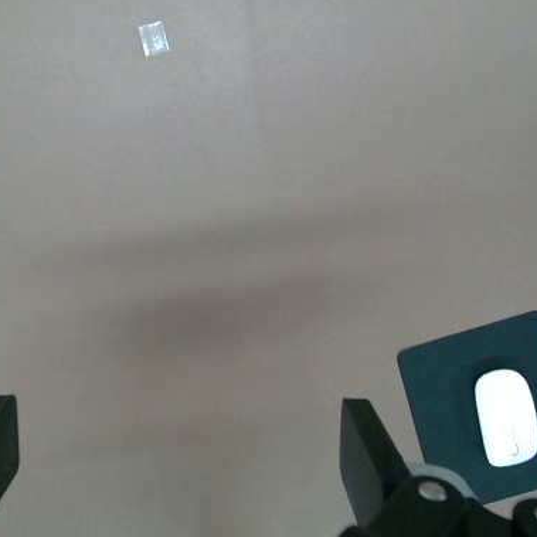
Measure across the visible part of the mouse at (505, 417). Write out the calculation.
Physical size: about 5.9 cm
Edge pixels: (480, 422), (536, 412)
Size in pixels = sqrt((536 - 480)^2 + (422 - 412)^2) = 57 px
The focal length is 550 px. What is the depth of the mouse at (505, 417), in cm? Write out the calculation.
Distance = focal length * physical size / size in pixels = 550 * 5.9 / 57 = 56.9 cm
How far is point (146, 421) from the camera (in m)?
0.596
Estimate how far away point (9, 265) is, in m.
0.568
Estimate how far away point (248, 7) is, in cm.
52.9
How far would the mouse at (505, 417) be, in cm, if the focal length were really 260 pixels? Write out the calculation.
Distance = focal length * physical size / size in pixels = 260 * 5.9 / 57 = 26.9 cm
